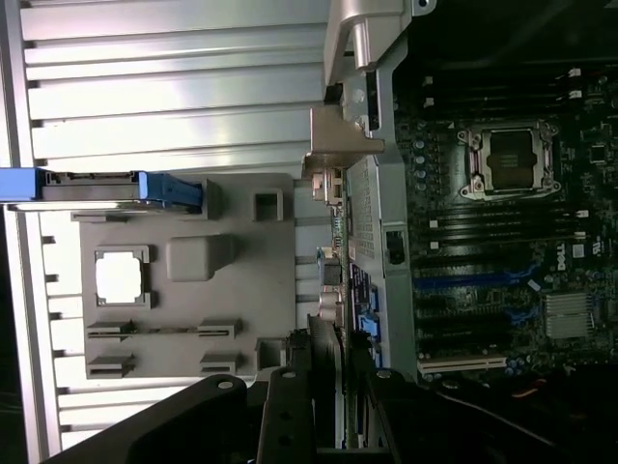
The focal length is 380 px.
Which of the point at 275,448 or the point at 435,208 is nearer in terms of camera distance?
the point at 275,448

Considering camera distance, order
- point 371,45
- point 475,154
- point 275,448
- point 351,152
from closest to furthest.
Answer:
point 275,448 < point 351,152 < point 371,45 < point 475,154

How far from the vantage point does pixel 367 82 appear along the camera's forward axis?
9.31 inches

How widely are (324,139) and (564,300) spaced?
0.361 metres

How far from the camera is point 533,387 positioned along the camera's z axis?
34.7 cm

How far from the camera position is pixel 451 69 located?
1.192 ft

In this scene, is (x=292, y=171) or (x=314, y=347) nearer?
(x=314, y=347)

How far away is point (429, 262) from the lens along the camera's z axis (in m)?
0.372

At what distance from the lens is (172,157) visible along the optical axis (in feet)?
1.271

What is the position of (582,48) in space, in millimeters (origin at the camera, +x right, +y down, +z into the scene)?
(248, -170, 339)

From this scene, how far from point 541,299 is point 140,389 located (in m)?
0.421

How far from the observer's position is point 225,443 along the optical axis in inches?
3.82

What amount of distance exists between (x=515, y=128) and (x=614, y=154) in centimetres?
10.5

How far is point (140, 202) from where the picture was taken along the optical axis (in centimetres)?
24.1

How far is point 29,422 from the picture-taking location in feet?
1.296

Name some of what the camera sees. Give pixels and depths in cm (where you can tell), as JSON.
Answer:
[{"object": "motherboard", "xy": [483, 242], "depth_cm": 37.3}, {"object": "gpu", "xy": [333, 262]}]

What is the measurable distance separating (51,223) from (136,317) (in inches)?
5.16

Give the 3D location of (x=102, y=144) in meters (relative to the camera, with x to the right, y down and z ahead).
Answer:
(-0.210, -0.095, 0.387)
